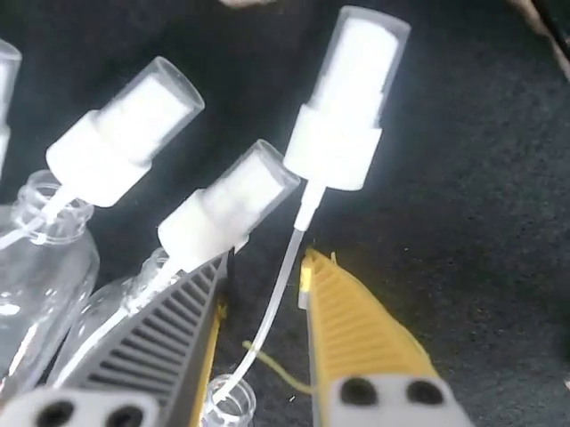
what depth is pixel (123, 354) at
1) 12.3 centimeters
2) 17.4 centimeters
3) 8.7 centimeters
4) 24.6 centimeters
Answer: 3
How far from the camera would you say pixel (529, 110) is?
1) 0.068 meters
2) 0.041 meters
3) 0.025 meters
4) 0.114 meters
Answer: 4
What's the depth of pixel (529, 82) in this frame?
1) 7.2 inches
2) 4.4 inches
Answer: 2
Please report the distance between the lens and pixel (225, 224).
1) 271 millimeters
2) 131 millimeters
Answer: 2
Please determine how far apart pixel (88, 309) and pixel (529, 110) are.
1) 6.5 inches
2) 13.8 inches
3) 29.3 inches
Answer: 1
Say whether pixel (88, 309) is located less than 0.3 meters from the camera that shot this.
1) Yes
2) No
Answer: 1
